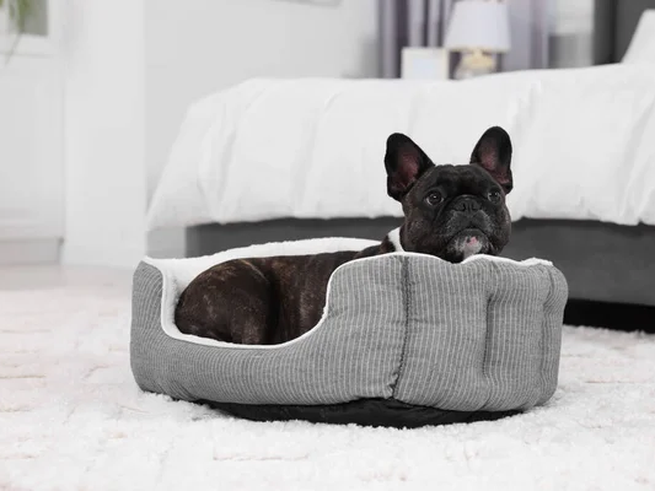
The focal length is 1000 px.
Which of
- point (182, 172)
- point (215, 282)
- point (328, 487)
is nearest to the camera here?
point (328, 487)

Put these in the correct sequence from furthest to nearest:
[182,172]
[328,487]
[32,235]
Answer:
[32,235] > [182,172] > [328,487]

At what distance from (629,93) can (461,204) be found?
1.13m

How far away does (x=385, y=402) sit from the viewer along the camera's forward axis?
1459mm

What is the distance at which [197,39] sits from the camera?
4679 mm

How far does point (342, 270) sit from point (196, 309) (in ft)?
1.06

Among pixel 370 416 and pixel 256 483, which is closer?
pixel 256 483

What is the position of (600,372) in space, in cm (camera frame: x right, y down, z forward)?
(55, 25, 200)

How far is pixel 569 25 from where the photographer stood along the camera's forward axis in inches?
211

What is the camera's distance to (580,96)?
102 inches

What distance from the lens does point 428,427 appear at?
4.88 ft

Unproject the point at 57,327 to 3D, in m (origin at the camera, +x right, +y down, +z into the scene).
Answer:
(-0.72, 0.22, 2.68)

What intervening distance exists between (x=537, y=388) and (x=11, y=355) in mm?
1199

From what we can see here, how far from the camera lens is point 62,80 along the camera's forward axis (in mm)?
4937

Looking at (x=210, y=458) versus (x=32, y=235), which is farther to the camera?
(x=32, y=235)

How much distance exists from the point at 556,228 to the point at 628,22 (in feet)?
8.93

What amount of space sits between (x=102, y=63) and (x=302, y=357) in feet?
11.6

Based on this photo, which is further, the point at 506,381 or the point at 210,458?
the point at 506,381

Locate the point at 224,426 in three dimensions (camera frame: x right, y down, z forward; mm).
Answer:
(-153, 268, 1484)

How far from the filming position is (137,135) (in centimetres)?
455

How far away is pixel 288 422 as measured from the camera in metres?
1.52

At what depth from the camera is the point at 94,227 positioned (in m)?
4.91

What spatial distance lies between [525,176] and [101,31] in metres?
2.78
